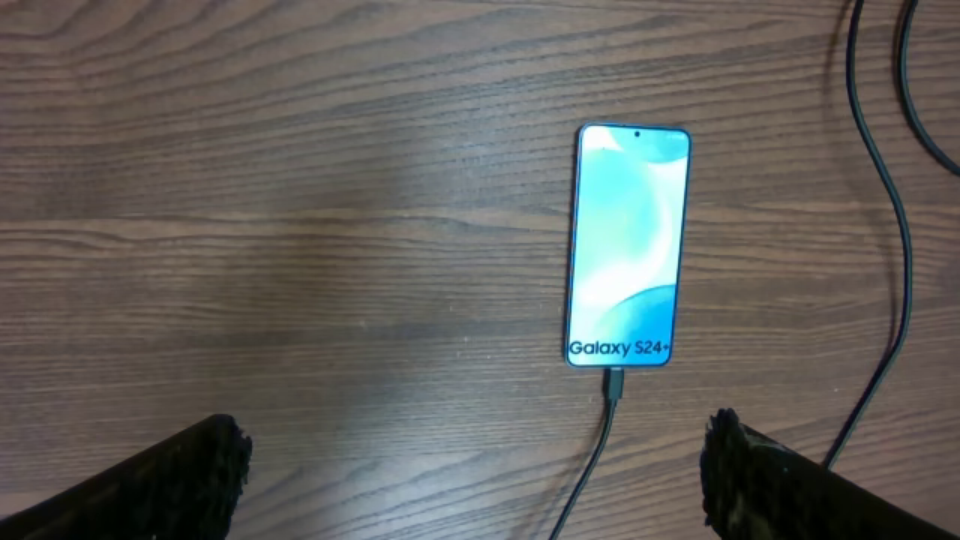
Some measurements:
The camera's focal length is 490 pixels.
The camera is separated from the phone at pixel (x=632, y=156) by 30.8 cm.
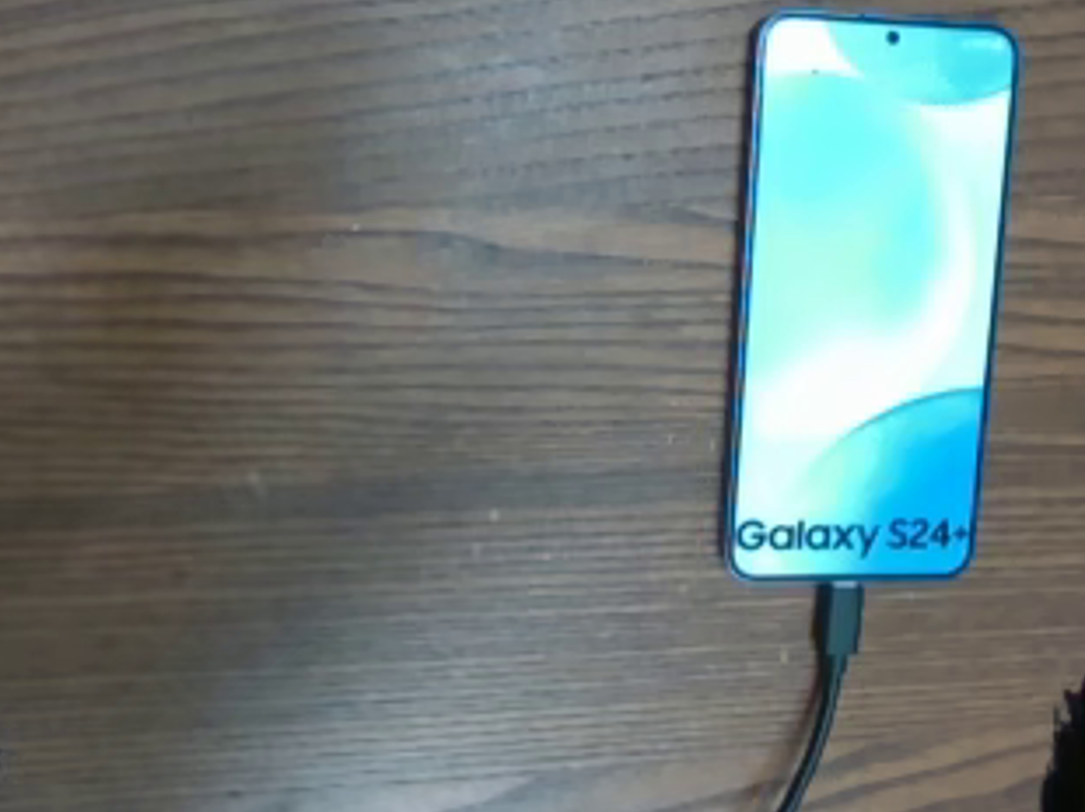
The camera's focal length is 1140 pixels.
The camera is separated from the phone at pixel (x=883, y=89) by 30.8 cm.
